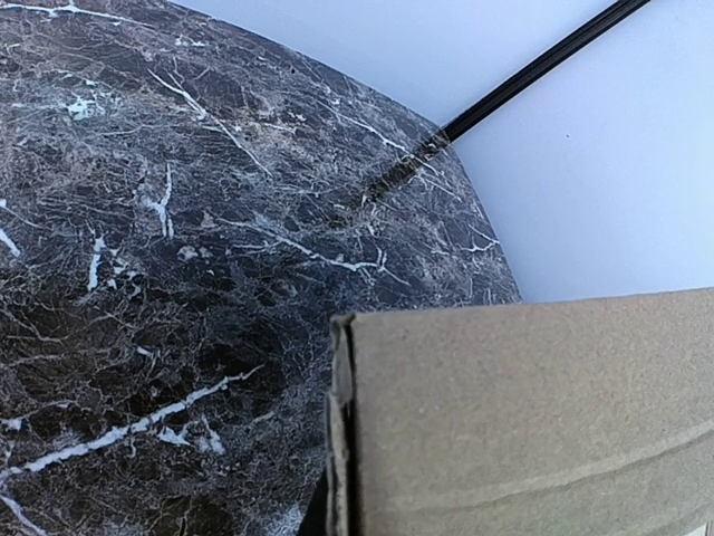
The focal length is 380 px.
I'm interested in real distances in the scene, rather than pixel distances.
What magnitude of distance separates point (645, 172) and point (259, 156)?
68.6cm

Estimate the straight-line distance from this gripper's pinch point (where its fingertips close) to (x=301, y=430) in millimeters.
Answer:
185

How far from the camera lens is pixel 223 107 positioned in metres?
0.359

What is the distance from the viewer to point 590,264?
0.640 meters

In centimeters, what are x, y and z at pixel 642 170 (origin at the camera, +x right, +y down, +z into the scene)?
(56.2, -19.0, 56.4)

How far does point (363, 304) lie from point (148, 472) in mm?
243

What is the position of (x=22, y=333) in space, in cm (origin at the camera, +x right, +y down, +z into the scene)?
(-18.6, 3.6, 16.2)

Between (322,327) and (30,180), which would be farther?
(322,327)

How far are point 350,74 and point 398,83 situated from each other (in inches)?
4.32

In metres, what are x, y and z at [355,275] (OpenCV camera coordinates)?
(0.008, 0.005, 0.378)

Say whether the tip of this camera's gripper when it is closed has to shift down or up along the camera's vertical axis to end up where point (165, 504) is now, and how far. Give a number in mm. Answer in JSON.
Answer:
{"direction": "down", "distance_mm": 82}

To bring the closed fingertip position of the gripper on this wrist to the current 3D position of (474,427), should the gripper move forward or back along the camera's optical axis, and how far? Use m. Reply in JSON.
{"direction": "back", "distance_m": 0.042}

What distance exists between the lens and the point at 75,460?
0.506ft

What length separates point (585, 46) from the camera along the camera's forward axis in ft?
2.067

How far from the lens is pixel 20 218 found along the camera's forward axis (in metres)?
0.183

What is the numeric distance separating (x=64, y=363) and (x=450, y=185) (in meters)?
0.637

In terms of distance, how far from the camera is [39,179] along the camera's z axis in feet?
0.659

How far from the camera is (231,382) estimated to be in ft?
0.800

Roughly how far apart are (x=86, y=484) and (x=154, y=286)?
0.135m

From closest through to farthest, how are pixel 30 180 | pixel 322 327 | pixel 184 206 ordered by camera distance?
pixel 30 180, pixel 184 206, pixel 322 327

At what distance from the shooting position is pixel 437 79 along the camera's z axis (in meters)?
0.708

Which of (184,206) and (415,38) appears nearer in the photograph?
(184,206)

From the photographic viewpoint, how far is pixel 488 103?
2.595 feet

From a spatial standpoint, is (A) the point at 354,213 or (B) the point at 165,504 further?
(A) the point at 354,213

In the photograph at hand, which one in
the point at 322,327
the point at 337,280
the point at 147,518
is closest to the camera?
the point at 147,518

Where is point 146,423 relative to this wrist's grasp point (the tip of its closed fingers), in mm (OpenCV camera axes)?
(-121, 37, 101)

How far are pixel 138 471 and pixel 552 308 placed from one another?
0.222m
